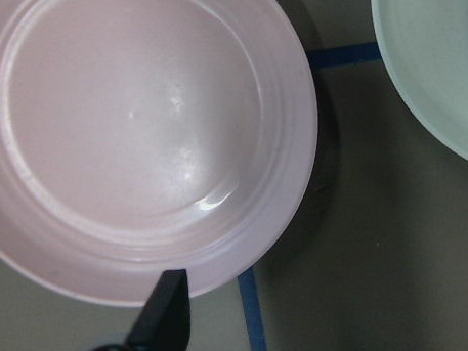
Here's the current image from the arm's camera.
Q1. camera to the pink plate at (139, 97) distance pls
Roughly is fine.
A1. Relative to the camera, the pink plate sits at a depth of 26 centimeters.

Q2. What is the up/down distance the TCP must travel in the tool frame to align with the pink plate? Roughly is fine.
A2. Looking through the wrist camera, the vertical separation between the gripper's forward line and the pink plate is 5 centimeters up.

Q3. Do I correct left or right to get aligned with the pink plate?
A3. In this image, the pink plate sits on the gripper's left.

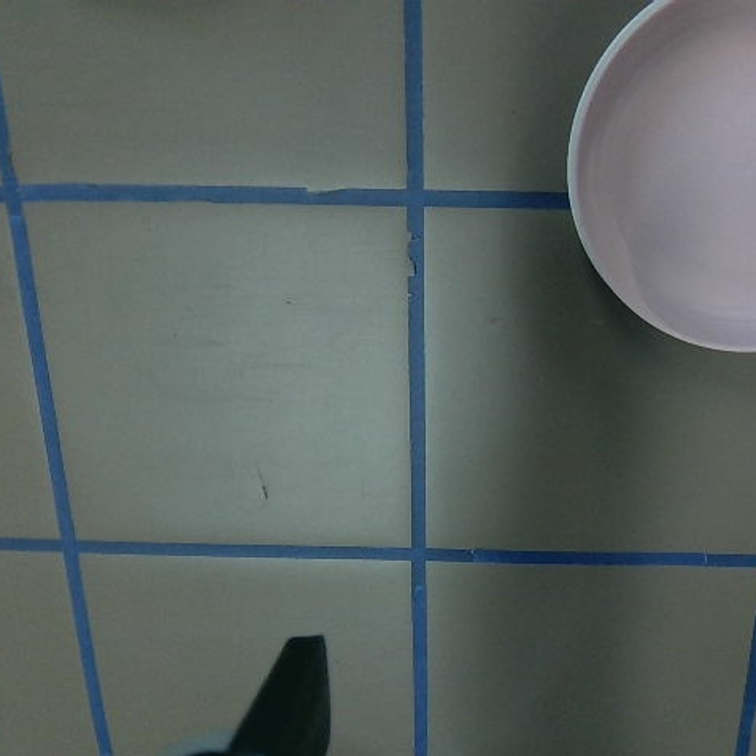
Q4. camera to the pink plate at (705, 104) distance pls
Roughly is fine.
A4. Relative to the camera, the pink plate sits at a depth of 41 centimeters.

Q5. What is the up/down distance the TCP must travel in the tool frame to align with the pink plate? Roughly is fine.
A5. Looking through the wrist camera, the vertical separation between the gripper's forward line and the pink plate is 18 centimeters up.

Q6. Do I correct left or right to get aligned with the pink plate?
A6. In this image, the pink plate sits on the gripper's right.

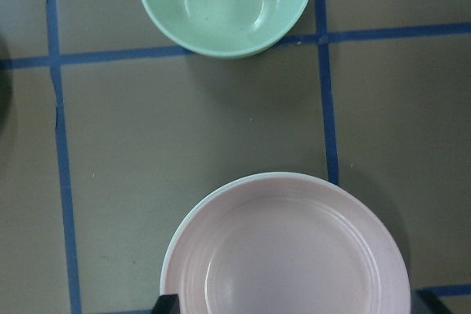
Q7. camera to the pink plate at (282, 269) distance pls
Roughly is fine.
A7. Relative to the camera, the pink plate sits at a depth of 34 centimeters.

